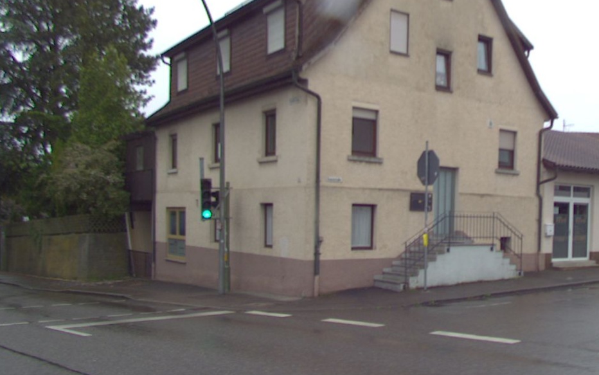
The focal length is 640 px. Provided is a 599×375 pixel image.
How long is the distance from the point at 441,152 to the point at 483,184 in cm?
193

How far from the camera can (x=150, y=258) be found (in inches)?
1163

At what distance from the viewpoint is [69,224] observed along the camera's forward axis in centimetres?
3097

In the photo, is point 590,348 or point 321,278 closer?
point 590,348

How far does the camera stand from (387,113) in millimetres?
17635

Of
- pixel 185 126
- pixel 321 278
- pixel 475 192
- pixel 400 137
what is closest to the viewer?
pixel 321 278

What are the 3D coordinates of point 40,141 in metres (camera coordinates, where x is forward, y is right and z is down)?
(40.34, -14.59, -2.46)

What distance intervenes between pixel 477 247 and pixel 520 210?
3.39 meters

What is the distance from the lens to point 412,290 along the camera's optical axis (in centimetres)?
1645

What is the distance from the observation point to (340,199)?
16.7 m

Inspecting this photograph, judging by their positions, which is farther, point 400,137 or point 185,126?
point 185,126

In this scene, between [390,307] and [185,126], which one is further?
[185,126]

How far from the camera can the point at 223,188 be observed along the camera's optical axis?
18884 millimetres

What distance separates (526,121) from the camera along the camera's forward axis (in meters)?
20.3

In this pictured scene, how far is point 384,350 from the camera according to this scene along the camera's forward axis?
669 inches

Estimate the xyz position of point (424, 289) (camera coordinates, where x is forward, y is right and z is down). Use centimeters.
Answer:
(1663, 330, 260)

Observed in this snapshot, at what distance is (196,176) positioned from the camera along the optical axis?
23025 millimetres

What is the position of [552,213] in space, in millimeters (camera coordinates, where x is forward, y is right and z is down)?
(20851, 8612, 837)

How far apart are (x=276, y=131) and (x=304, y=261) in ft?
12.1

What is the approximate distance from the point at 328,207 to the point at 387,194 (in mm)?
1878

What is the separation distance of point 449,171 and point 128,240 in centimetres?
1642

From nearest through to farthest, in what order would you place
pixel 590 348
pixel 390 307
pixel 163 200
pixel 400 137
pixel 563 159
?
pixel 590 348 → pixel 390 307 → pixel 400 137 → pixel 563 159 → pixel 163 200

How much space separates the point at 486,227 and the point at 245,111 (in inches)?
318
